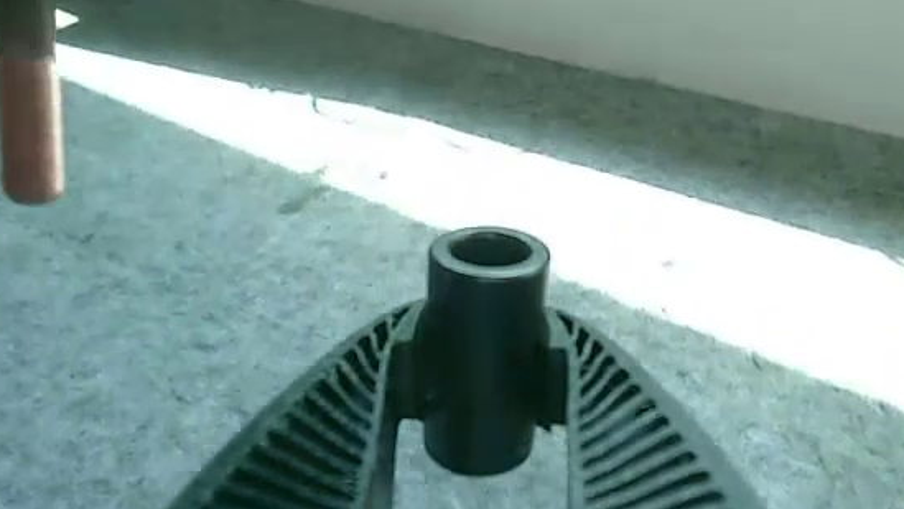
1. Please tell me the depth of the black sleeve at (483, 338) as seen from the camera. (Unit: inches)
4.3in.
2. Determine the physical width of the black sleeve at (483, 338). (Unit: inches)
0.8in.
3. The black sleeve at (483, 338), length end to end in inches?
1.5in.
